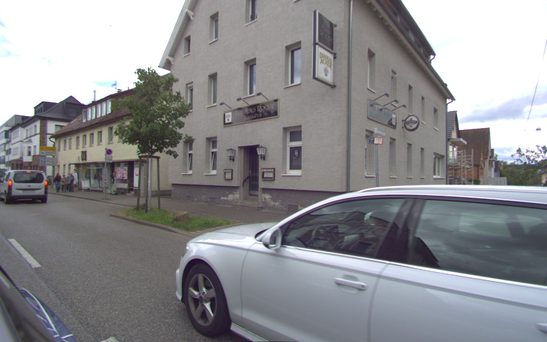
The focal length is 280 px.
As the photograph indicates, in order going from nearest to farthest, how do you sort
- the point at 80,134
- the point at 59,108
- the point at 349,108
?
the point at 349,108 < the point at 80,134 < the point at 59,108

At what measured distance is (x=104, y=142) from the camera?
24227 mm

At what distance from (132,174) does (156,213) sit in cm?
1286

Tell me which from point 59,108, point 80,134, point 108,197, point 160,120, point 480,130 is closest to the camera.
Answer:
point 160,120

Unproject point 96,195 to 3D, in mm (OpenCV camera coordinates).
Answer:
(-13275, 1898, 21797)

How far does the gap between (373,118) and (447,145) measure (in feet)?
52.8

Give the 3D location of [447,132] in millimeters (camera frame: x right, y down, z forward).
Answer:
(14797, -2997, 23628)

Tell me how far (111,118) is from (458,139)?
1456 inches

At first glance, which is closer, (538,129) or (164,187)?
(164,187)

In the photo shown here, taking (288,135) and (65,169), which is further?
(65,169)

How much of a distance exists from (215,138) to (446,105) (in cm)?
2017

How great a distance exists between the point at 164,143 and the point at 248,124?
11.7 ft

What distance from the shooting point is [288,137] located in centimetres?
1136

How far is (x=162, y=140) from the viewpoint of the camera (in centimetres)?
1100

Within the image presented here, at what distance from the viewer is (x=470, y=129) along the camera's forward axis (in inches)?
2513

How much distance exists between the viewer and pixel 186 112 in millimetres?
11456

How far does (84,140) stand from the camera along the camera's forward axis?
2803 cm

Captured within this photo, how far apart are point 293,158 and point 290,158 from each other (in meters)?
0.18

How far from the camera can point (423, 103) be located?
18118 mm

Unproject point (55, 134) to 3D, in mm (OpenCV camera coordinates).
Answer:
(-25056, -4086, 33389)

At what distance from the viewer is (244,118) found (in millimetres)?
12527

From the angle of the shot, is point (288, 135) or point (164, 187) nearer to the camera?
point (288, 135)

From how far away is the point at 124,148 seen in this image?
71.5 feet
